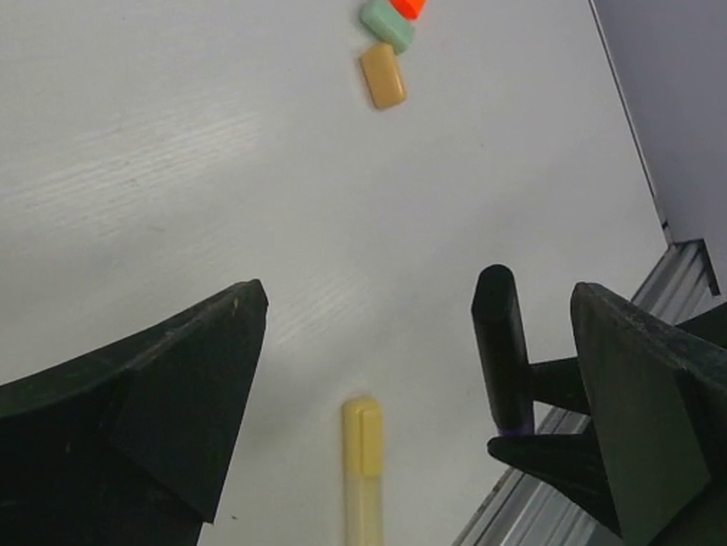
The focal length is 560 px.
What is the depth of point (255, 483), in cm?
30.1
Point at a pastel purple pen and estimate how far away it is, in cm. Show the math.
Location: (494, 311)
Edges: (480, 354), (525, 347)
Apparent span = √((525 - 480)² + (354 - 347)²) = 46 px
True span ≈ 1.6 cm
Depth = focal length × true span / apparent span = 560 × 1.6 / 46 = 19.5 cm
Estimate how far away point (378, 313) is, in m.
0.376
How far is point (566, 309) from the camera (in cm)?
54.2
